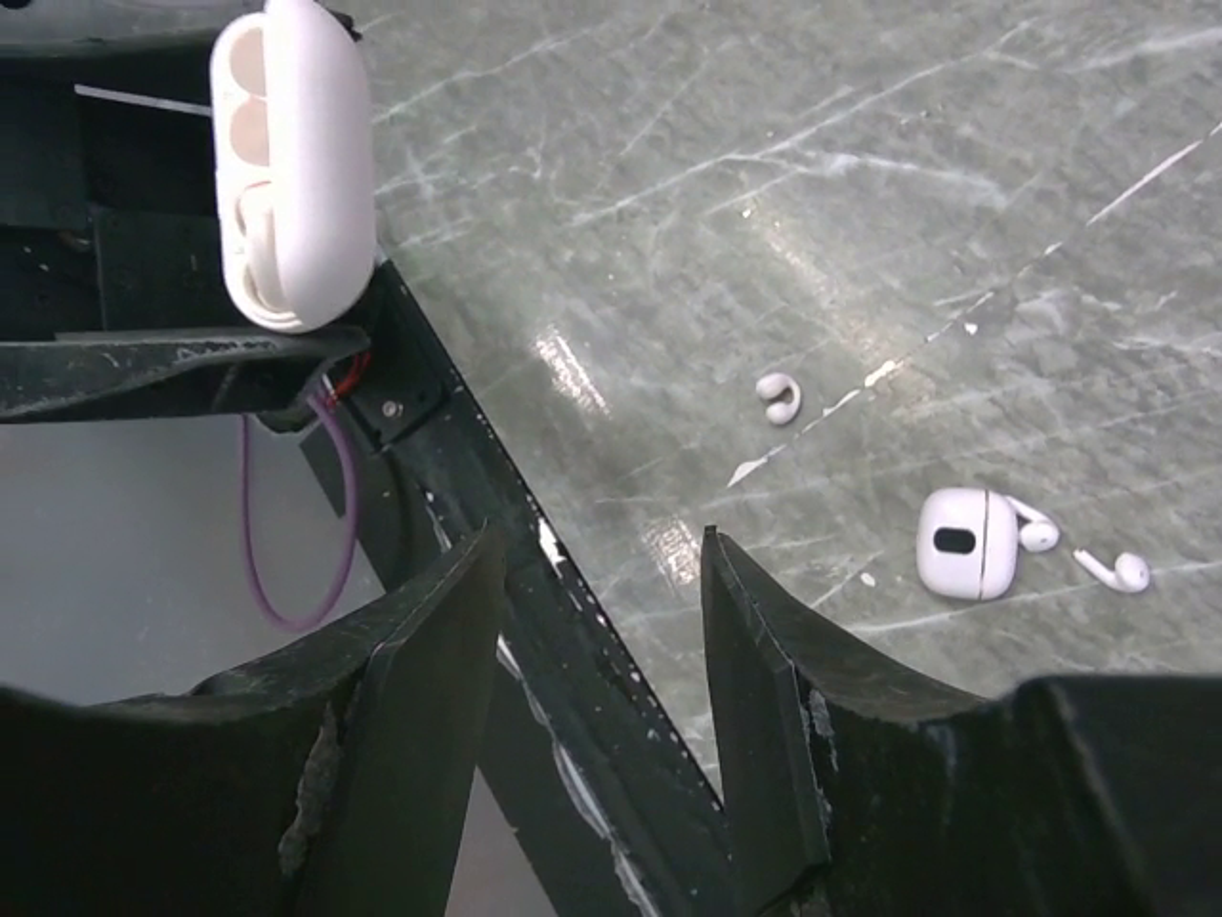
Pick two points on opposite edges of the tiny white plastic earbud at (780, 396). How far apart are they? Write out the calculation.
Real span ≈ 2.8 cm
Opposite edges: (770, 373), (791, 420)
Span in the image = sqrt((791 - 770)^2 + (420 - 373)^2) = 51 px
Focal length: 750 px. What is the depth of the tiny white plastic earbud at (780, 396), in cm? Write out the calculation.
Distance from the camera = focal length * real span / span in the image = 750 * 2.8 / 51 = 41.2 cm
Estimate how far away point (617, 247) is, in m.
0.470
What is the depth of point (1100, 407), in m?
0.369
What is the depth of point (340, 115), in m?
0.149
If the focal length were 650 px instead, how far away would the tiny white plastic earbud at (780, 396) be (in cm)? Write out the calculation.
Distance from the camera = focal length * real span / span in the image = 650 * 2.8 / 51 = 35.7 cm
